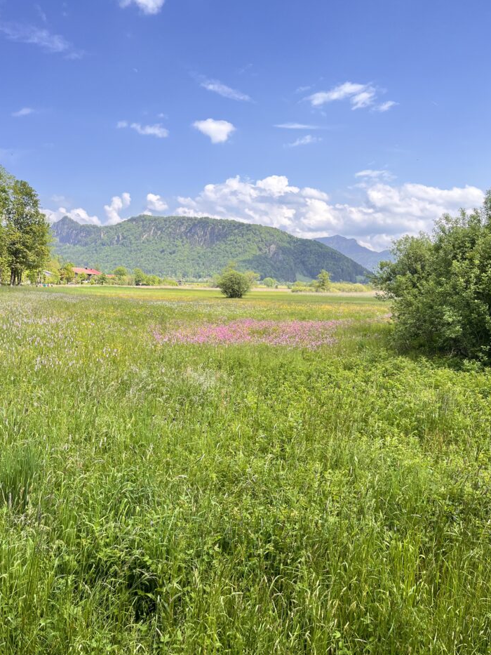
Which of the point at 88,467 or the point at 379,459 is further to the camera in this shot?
the point at 379,459

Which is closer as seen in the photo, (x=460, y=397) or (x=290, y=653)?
(x=290, y=653)

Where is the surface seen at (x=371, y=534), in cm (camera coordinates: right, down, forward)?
(103, 169, 266)

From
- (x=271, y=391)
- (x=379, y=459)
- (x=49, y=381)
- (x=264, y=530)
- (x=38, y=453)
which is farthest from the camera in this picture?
(x=271, y=391)

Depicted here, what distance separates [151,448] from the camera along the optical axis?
3.57m

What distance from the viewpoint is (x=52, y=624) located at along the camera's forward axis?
179 cm

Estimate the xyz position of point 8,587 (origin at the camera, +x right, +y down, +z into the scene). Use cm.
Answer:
(-142, 156, 193)

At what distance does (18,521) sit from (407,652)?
106 inches

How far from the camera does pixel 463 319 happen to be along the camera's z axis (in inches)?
350

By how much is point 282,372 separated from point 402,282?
23.9 ft

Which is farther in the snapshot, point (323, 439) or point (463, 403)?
point (463, 403)

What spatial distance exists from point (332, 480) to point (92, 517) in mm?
2235

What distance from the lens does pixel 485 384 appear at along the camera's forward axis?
22.9 feet

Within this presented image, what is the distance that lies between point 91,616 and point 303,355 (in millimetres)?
8765

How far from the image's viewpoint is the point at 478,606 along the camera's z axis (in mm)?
2120

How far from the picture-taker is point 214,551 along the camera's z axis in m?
2.39

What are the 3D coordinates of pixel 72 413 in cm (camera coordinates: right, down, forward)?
(-232, 116, 431)

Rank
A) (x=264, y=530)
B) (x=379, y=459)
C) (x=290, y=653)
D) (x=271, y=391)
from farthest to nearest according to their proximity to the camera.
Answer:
(x=271, y=391) > (x=379, y=459) > (x=264, y=530) > (x=290, y=653)

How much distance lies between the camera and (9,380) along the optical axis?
17.8 feet

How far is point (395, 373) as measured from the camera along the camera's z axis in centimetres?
817

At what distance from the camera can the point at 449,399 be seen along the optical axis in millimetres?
5883

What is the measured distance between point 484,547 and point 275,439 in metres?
2.31

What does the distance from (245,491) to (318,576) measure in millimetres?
1019
